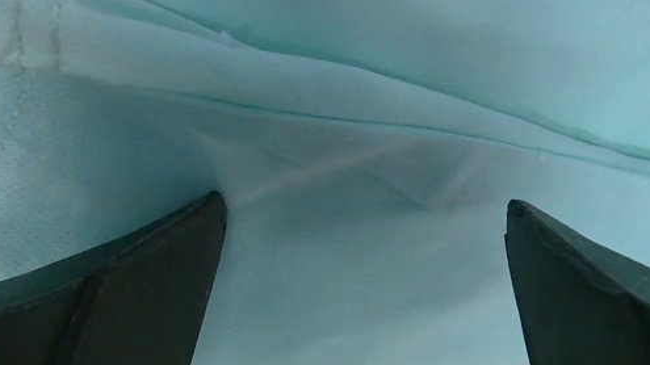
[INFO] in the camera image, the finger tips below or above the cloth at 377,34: below
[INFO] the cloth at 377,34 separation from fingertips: 2.0 inches
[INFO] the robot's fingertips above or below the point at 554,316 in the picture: above
